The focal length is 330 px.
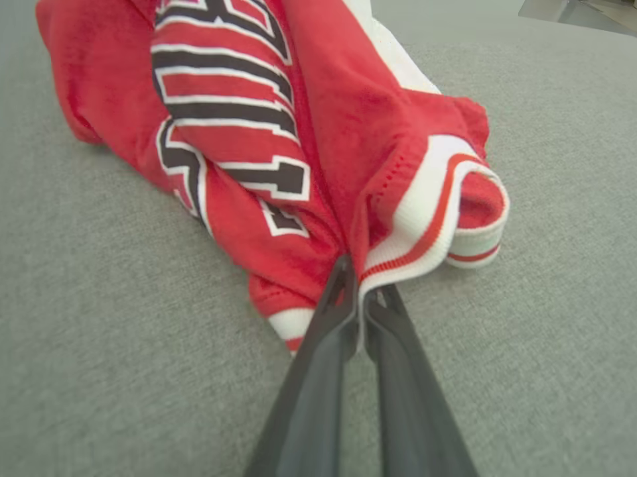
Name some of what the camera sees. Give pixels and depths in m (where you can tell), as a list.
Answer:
- jersey (322, 132)
- seat (587, 265): 0.120 m

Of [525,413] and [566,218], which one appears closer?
[525,413]

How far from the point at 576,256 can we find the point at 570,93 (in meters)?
0.150

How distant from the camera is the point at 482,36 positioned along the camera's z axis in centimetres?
24.2

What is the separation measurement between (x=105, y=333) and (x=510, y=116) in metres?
0.208

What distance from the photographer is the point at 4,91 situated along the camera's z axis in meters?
0.165

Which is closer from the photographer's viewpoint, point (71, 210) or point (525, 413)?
point (525, 413)

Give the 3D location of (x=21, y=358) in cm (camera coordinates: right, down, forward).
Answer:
(-8.2, 3.3, 9.4)

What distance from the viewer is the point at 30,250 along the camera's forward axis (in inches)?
4.45

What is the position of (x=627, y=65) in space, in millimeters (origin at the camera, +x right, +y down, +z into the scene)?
(280, -158, 259)

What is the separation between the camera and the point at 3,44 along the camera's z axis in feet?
0.632

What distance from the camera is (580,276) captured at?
0.116 meters

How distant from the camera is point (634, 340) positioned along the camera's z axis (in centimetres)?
10.3

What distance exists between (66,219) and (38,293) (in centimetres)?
2.8

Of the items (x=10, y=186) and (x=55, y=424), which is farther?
(x=10, y=186)

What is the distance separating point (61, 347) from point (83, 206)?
53 millimetres

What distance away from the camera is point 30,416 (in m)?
0.086

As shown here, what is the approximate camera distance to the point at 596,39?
29.0cm
